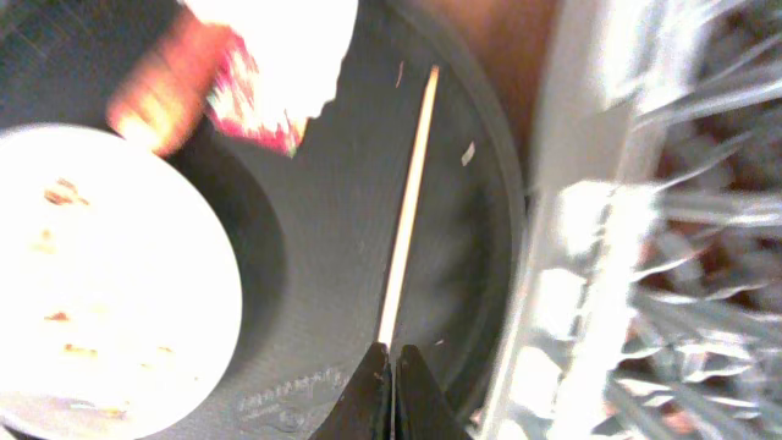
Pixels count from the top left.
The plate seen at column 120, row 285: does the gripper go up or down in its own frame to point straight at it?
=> Down.
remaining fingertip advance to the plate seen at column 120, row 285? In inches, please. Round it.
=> Approx. 5 in.
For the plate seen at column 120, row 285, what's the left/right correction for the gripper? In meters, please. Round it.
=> 0.16 m left.
